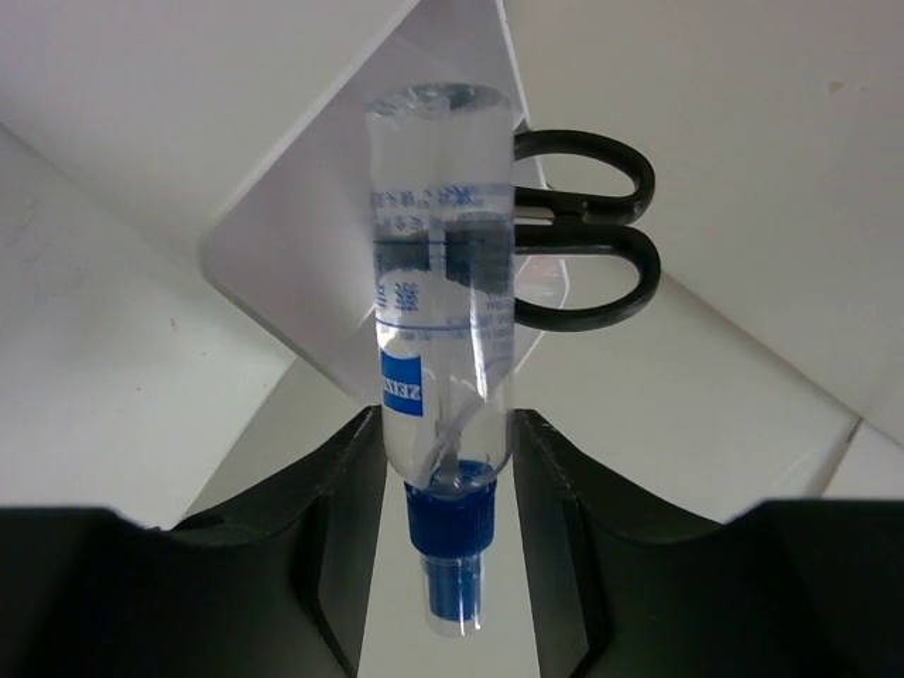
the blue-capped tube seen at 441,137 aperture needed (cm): 3
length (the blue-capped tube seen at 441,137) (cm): 13
